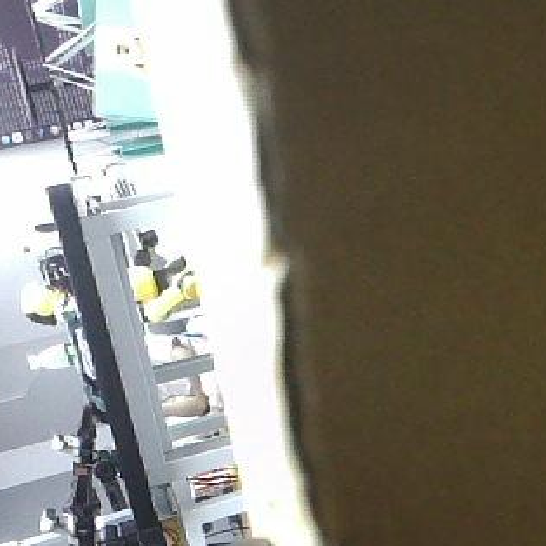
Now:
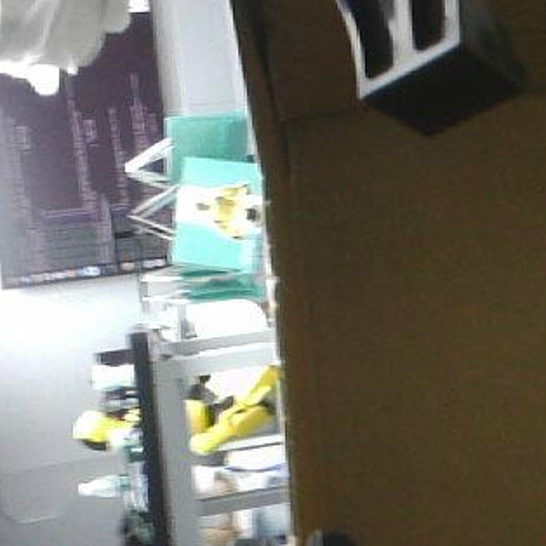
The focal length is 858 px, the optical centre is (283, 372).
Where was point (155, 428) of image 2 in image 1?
[92, 288]
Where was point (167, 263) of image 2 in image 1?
[92, 118]
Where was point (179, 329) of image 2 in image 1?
[116, 190]
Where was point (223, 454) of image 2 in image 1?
[181, 323]
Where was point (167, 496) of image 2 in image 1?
[115, 359]
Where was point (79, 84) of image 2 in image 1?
out of view
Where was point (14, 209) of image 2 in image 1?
out of view
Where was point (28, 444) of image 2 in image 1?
out of view
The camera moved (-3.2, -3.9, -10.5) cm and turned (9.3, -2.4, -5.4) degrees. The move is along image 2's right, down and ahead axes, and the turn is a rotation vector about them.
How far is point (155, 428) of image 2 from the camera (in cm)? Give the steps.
Same point in image 1: (92, 288)
Lens distortion: small
Without the rotation = (92, 288) rotated by (-9.3, 2.4, 5.4) degrees = (132, 412)
Shift in x = 132 − 155 = -23 px
Pixels from centre = 132 − 283 = -151 px
Depth = (focal length × move right − pixels from centre × move ahead) / shift = (858 × (-3.2) − (-151) × (-10.5)) / (-23) = (-2745.6 − 1585.5) / (-23) = -4331.1 / (-23) = 188.3 cm
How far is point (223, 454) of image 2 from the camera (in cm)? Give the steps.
Same point in image 1: (181, 323)
Lens distortion: small
Without the rotation = (181, 323) rotated by (-9.3, 2.4, 5.4) degrees = (216, 455)
Shift in x = 216 − 223 = -7 px, too small to triangulate
Estimated depth ≈ 378.8 cm
